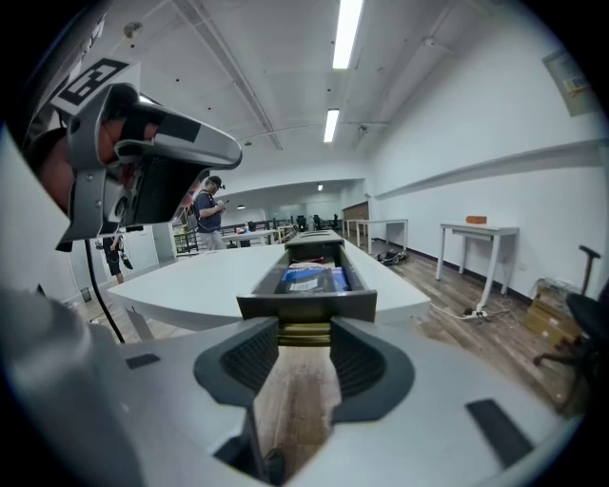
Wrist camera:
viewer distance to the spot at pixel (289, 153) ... 415.8 cm.
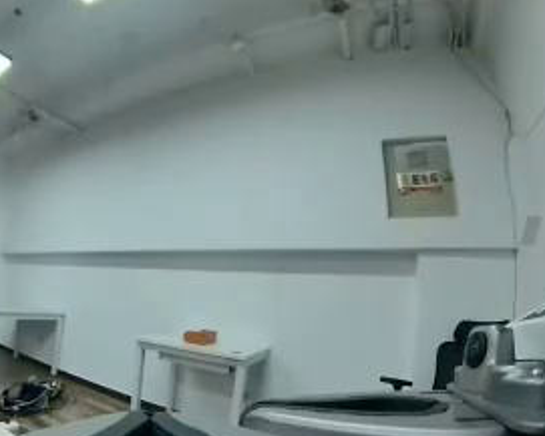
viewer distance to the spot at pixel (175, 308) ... 235.1 cm.
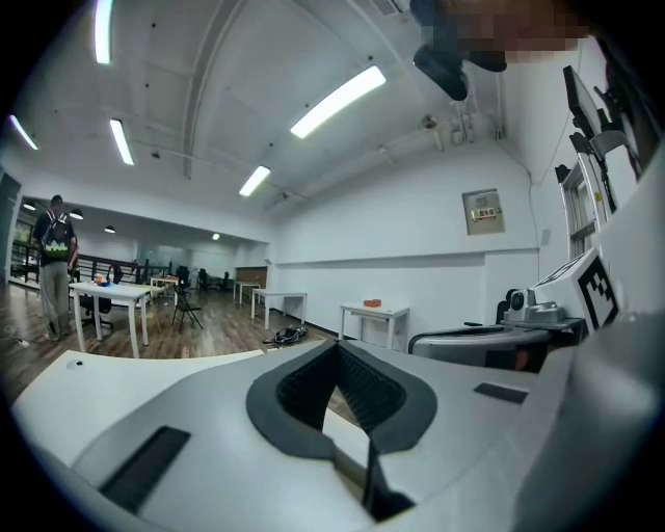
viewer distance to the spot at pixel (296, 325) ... 320.8 cm.
